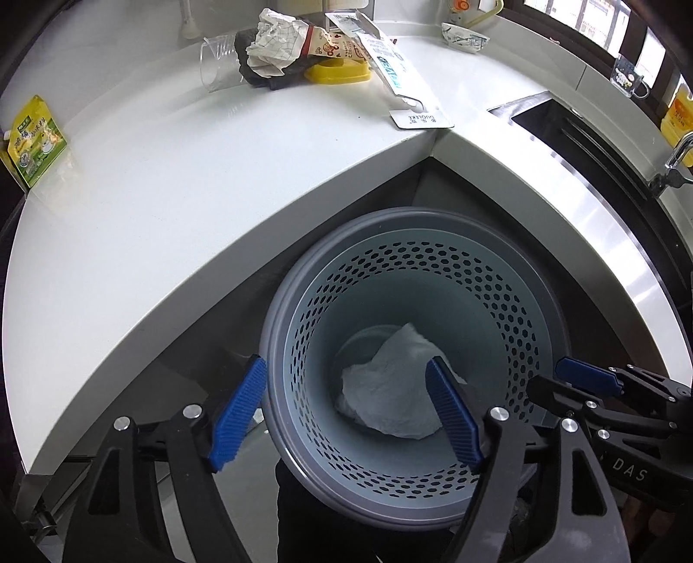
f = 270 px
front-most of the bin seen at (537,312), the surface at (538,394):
the surface at (538,394)
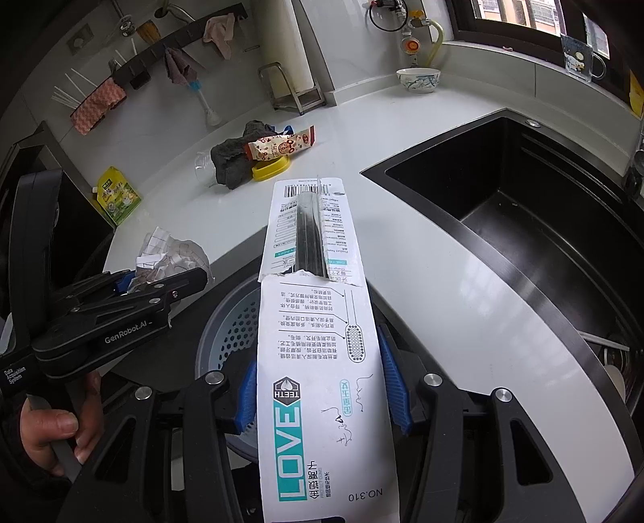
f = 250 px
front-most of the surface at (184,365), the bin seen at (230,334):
the bin seen at (230,334)
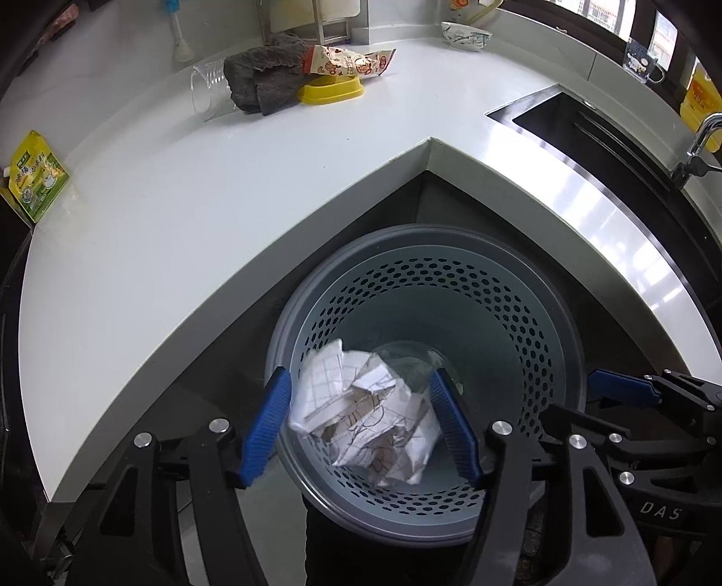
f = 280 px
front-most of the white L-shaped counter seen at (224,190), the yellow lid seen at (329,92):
the white L-shaped counter
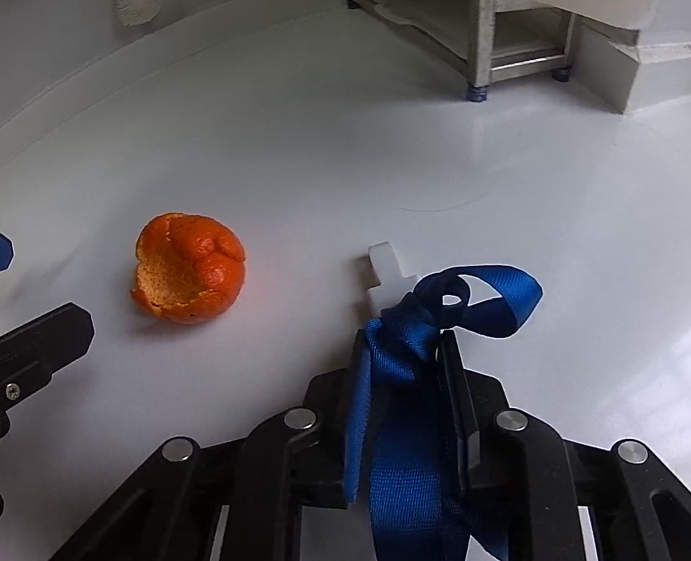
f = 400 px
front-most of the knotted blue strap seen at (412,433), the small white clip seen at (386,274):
the knotted blue strap
